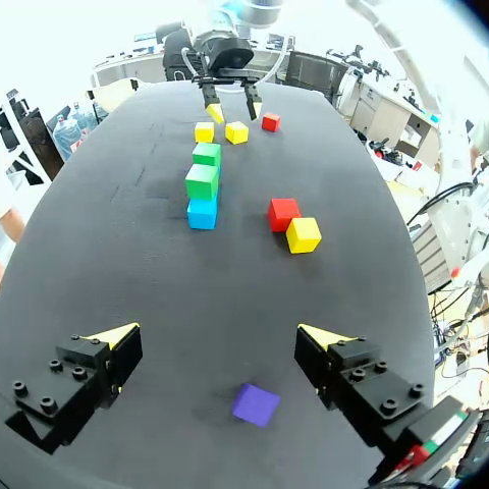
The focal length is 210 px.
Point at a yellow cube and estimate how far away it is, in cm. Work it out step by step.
Pixel: (304, 234)
Edges: (302, 218), (305, 252)
Size in pixels = √((305 - 302)² + (252 - 218)²) = 34 px
True size ≈ 3.9 cm
Distance = focal length × true size / size in pixels = 210 × 3.9 / 34 = 24.1 cm
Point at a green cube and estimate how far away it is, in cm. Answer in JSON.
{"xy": [202, 180], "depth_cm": 22.4}
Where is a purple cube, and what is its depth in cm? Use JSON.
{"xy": [254, 406], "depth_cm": 13.8}
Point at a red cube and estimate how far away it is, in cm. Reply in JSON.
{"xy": [283, 209], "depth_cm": 24.1}
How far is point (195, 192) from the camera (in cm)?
23.6
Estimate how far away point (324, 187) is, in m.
0.304
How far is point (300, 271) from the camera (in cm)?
23.2
